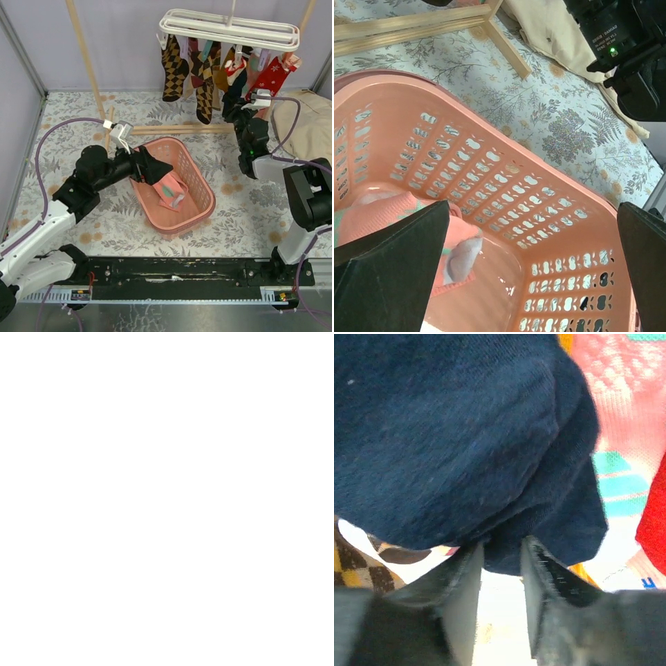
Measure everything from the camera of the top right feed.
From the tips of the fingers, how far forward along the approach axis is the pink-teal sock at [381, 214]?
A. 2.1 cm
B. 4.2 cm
B
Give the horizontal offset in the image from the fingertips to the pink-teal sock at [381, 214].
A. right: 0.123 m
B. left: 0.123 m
B
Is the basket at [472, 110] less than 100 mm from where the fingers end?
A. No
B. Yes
A
